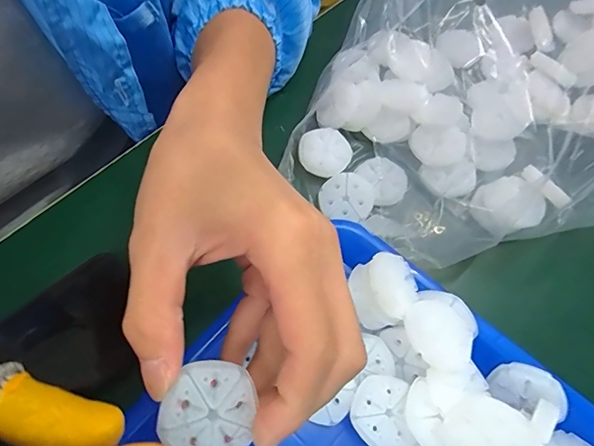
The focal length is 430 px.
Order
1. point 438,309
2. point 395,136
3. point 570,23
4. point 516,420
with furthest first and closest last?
point 570,23 > point 395,136 > point 438,309 > point 516,420

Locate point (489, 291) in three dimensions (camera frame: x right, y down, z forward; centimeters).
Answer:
(13.7, 5.0, 32.8)

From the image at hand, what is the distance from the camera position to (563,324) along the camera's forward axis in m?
0.329

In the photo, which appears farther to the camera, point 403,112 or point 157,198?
point 403,112

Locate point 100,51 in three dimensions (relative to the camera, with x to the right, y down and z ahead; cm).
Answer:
(-11.7, -10.2, 24.3)

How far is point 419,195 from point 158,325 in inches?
9.09

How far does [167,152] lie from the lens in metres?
0.191

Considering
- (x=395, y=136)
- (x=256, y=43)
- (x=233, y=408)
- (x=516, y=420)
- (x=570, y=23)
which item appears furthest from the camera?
(x=570, y=23)

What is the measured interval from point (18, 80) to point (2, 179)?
88 mm

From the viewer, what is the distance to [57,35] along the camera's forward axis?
22.5cm

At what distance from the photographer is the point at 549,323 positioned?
1.086 feet

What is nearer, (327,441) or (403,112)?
(327,441)

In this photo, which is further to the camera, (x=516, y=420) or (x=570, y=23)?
(x=570, y=23)

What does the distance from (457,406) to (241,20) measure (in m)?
0.267

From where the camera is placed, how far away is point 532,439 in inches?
8.39

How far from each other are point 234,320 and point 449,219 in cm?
18.8

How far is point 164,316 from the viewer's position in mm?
155

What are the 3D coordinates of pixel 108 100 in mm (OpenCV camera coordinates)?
(-133, -85, 286)

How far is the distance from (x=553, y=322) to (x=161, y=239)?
0.970 feet

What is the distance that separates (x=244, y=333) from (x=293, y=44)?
0.228 meters

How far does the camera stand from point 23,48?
0.793 ft

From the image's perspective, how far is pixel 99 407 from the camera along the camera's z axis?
0.473 ft

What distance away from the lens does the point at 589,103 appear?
38.0cm
